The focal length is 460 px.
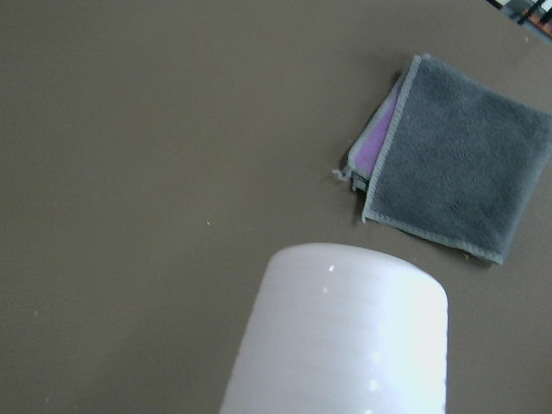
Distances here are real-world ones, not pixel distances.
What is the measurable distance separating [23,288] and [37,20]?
0.33 meters

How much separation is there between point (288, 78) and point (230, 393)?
38.6 cm

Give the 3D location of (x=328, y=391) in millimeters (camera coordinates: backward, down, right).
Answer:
(-109, 44, 12)

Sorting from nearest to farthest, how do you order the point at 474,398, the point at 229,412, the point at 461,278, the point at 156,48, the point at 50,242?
the point at 229,412, the point at 474,398, the point at 461,278, the point at 50,242, the point at 156,48

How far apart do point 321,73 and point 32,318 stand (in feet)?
1.14

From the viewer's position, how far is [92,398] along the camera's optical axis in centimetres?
35.1

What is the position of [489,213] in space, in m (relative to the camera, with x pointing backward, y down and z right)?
(-0.384, 0.005, 0.178)

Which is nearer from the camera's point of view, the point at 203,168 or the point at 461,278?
the point at 461,278

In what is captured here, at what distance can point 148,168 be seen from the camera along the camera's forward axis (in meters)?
0.43

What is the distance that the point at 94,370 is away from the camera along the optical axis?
0.36 meters

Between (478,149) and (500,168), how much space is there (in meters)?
0.03

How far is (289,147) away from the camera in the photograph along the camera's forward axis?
17.01 inches

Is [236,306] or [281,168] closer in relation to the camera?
[236,306]

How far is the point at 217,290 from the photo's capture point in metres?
0.38

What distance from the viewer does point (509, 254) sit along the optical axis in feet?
1.21

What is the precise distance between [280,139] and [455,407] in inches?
10.41

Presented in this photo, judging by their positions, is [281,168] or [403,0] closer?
[281,168]

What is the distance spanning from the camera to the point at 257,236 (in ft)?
1.30

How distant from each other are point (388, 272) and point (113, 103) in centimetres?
41.5

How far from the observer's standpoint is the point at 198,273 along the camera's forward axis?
1.268 feet

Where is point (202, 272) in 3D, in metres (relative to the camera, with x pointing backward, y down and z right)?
(-0.387, 0.056, -0.062)

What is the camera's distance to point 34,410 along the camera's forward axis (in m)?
0.35

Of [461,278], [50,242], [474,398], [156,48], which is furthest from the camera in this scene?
[156,48]
